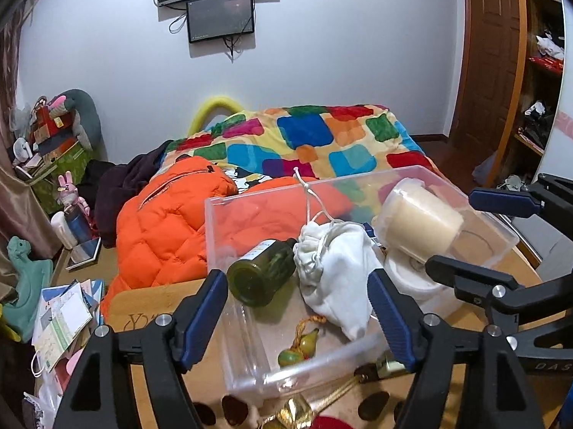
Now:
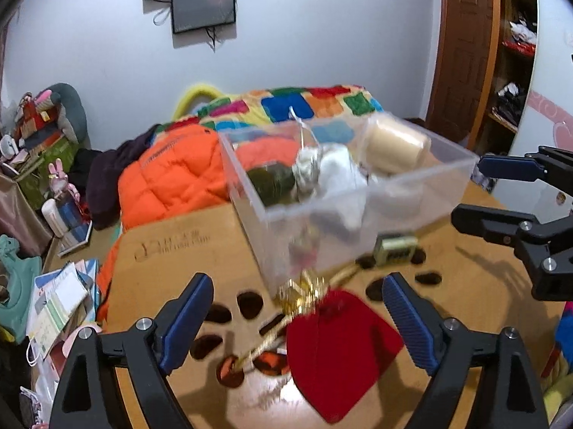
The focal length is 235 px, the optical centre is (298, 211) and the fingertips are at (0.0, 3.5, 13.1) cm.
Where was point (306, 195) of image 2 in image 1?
[307, 288]
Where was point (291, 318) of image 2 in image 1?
out of view
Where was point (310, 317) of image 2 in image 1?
out of view
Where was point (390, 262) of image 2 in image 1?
[392, 376]
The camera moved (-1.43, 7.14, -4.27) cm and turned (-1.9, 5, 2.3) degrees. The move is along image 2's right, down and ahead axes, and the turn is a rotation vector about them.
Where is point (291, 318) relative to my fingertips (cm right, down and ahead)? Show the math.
In image 1: out of view, so can't triangulate
Depth ≈ 12.5 cm
Right of the camera ≈ -0.4 cm
Down from the camera ≈ 6.2 cm
Offset = (right, down, depth) - fingertips = (-0.4, 6.2, 12.5) - (0.0, 3.5, 13.1) = (-0.4, 2.7, -0.6) cm
Between the fingers? no
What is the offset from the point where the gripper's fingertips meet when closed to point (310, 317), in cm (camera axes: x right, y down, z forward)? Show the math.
In image 1: out of view, so can't triangulate
Depth ≈ 12.6 cm
Right of the camera ≈ 0.7 cm
Down from the camera ≈ 6.1 cm
Offset = (right, down, depth) - fingertips = (0.7, 6.1, 12.6) - (0.0, 3.5, 13.1) = (0.7, 2.6, -0.5) cm
Between the fingers? no
